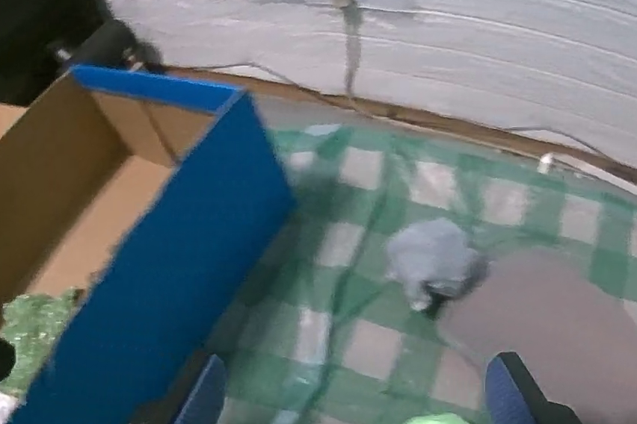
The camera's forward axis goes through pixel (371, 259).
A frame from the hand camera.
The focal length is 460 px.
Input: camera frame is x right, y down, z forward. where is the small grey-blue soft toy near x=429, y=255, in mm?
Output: (44, 8, 269)
